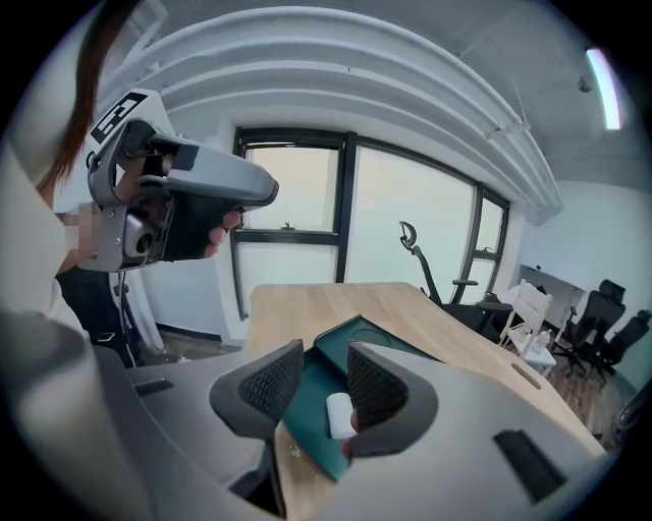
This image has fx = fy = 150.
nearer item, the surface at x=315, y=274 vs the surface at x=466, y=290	The surface at x=315, y=274
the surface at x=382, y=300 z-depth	60.8 cm
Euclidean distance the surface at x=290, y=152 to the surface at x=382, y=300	124.5 cm
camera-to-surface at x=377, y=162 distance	117.0 cm
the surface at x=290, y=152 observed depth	104.5 cm
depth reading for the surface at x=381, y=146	109.0 cm
